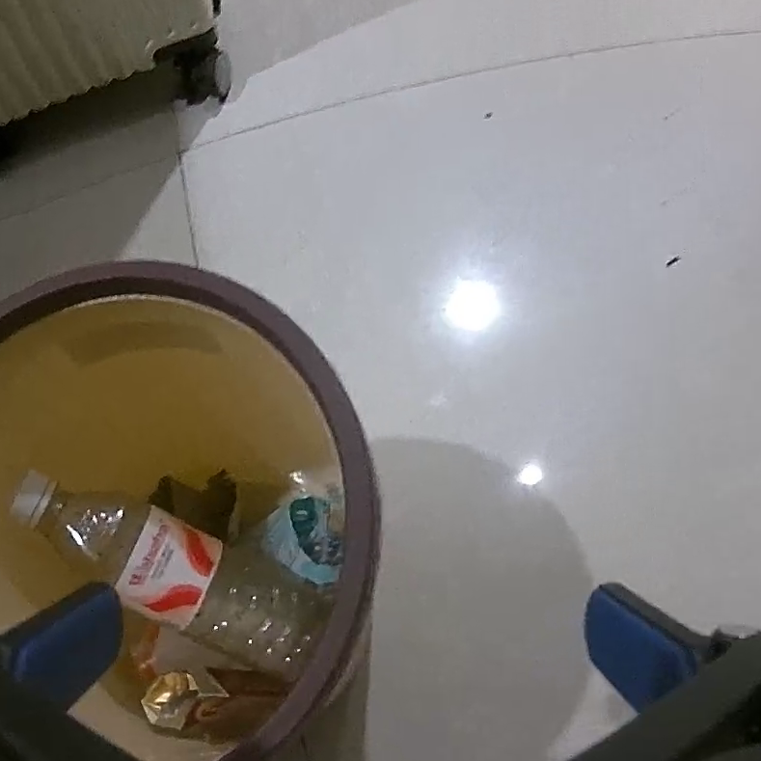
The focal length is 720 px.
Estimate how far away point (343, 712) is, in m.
0.483
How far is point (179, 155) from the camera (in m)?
0.699
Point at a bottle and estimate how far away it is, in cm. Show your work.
Pixel: (229, 598)
Edges: (143, 614), (187, 524)
Span in pixels = sqrt((187 - 143)**2 + (614 - 524)**2) = 100 px
True span ~ 5.8 cm
Distance = focal length * true span / span in pixels = 720 * 5.8 / 100 = 41.8 cm
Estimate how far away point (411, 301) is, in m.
0.601
